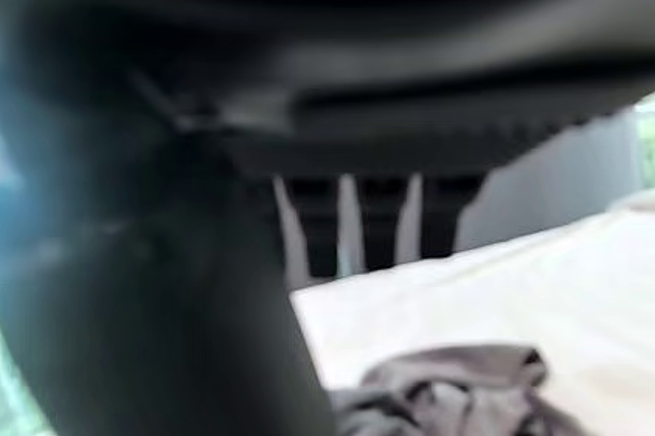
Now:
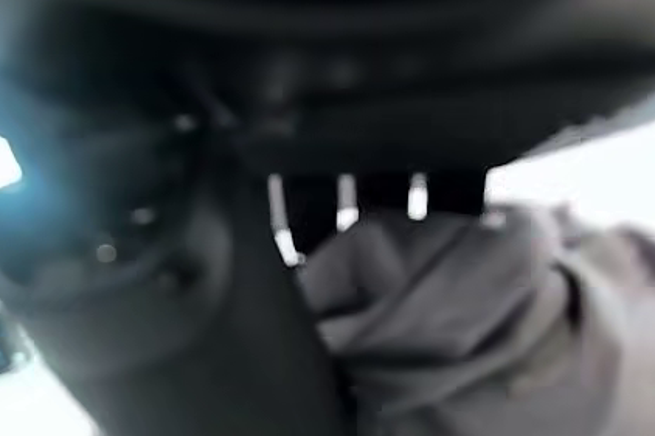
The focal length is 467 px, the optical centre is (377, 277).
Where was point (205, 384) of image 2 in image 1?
on the gripper
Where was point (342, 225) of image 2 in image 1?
out of view
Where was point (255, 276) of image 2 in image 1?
on the gripper
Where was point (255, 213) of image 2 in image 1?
on the gripper
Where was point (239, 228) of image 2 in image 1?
on the gripper
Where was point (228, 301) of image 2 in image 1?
on the gripper
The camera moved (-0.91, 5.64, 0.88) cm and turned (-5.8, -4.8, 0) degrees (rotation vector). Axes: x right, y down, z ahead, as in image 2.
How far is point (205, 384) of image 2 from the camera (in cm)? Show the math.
Match in image 1: it moves with the camera, so can't triangulate
Depth by eye: about 6.9 cm
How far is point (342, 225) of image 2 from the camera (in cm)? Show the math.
Match in image 1: out of view, so can't triangulate
Depth by eye: about 10.7 cm
